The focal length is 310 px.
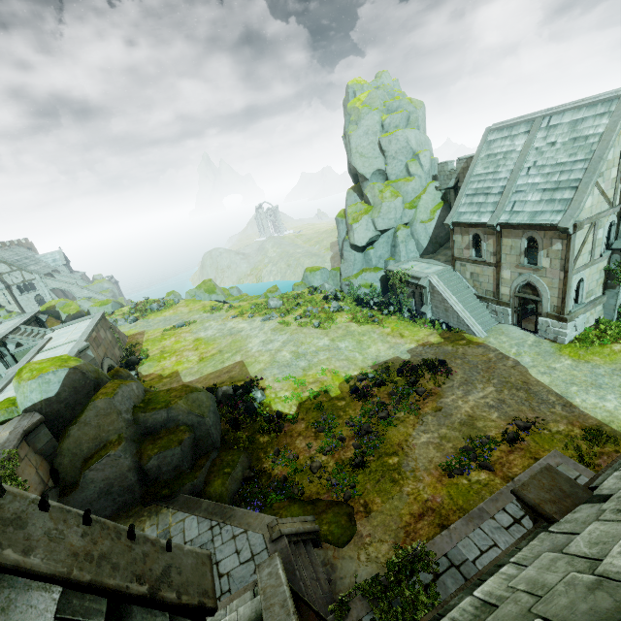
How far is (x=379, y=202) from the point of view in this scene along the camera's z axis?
2978 centimetres

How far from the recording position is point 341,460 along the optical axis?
51.1ft

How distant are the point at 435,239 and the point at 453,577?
1027 inches

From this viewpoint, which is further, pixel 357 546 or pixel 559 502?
pixel 357 546

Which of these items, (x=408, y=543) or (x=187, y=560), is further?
(x=408, y=543)

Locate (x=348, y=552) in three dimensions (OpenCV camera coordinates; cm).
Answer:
(144, 908, 1165)

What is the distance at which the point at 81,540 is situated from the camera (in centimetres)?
342

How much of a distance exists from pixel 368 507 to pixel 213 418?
9125 mm

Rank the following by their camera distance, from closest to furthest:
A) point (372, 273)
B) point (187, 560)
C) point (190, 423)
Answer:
point (187, 560) → point (190, 423) → point (372, 273)

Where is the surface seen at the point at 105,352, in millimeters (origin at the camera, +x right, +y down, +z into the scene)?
(-17515, 3602, 26500)

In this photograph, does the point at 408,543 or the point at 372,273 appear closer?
the point at 408,543

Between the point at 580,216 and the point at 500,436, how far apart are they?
1291 cm

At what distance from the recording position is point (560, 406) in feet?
51.4

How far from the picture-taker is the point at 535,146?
1983 cm

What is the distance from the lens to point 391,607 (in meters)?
8.98

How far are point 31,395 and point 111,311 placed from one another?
1254 inches

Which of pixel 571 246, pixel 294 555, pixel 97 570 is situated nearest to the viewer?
pixel 97 570

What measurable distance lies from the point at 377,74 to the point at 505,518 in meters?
56.1

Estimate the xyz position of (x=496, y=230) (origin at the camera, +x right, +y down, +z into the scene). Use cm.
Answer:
(1249, -538, 2088)

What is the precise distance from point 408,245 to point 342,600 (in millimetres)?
27404

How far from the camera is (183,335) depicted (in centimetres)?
3284

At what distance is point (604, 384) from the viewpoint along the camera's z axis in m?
16.1

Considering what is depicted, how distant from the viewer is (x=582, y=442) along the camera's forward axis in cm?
1354
